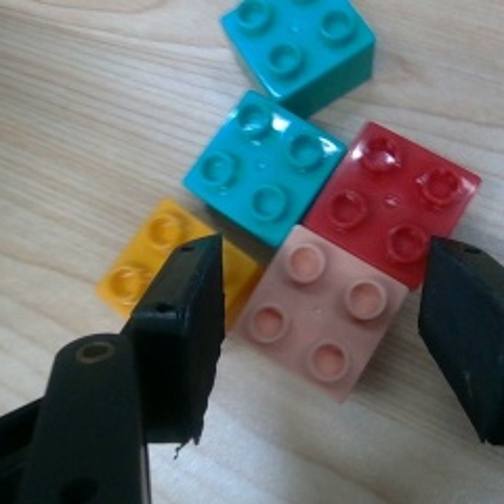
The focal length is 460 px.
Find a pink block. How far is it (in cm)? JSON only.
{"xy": [320, 309], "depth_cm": 10.9}
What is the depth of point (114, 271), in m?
0.116
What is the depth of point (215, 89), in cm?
14.4
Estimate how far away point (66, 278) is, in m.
0.140
